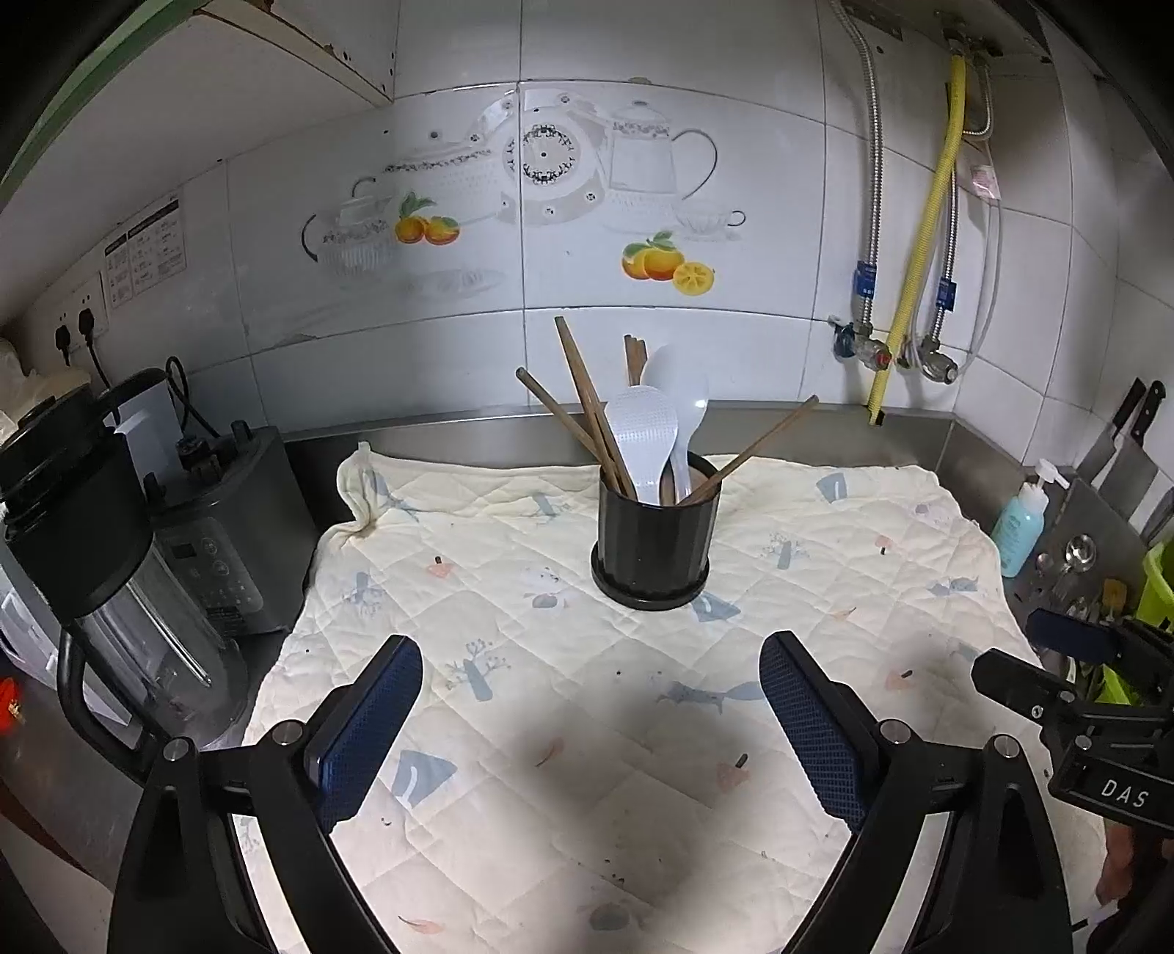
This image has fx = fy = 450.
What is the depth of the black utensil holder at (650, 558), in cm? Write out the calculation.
True size ≈ 9.6 cm
Edges: (598, 537), (708, 550)
Size in the image = √((708 − 598)² + (550 − 537)²) = 111 px
Depth = focal length × true size / size in the image = 450 × 9.6 / 111 = 38.9 cm
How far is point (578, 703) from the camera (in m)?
0.317
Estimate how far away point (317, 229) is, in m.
0.334
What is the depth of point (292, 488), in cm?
39.9
